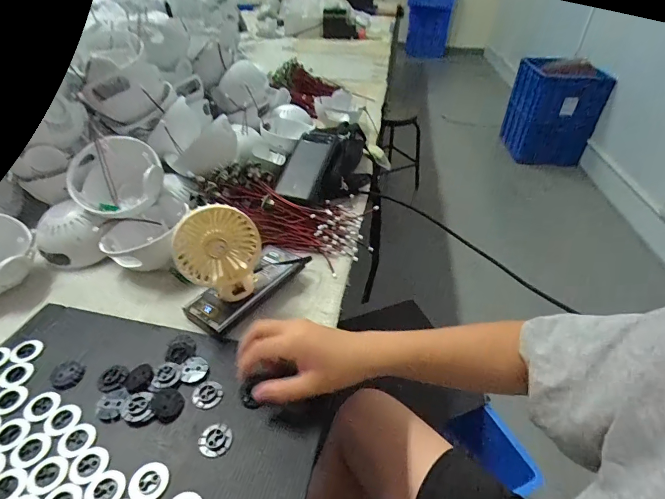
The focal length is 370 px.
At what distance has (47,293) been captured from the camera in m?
0.472

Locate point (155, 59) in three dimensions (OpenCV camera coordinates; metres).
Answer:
(-0.319, -0.342, 0.663)

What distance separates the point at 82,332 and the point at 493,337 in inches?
17.84

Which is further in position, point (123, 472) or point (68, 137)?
point (68, 137)

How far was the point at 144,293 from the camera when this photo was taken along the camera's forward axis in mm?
473

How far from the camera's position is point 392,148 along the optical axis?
2.229 meters

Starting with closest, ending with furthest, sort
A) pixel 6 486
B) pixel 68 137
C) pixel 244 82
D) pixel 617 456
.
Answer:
1. pixel 617 456
2. pixel 6 486
3. pixel 68 137
4. pixel 244 82

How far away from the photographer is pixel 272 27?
6.497ft

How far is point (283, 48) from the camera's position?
5.167 feet

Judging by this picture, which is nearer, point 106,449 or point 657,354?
point 657,354

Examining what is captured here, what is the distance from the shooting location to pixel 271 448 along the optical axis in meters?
0.324

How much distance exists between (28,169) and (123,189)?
115 mm

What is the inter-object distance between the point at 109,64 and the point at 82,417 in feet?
1.489

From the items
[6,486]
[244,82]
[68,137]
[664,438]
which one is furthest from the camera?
[244,82]

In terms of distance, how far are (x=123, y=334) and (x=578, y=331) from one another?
0.463 m

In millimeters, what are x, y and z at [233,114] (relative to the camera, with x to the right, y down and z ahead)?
(-203, -279, 757)

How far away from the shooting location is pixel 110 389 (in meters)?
0.360

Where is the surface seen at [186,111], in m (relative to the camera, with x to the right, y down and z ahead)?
(-0.238, -0.224, 0.598)

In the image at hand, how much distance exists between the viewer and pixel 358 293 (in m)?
1.076

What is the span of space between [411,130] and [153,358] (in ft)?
6.199

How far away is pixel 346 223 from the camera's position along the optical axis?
57.6 cm

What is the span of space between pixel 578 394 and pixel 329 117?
0.768 metres

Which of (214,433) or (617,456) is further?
(214,433)
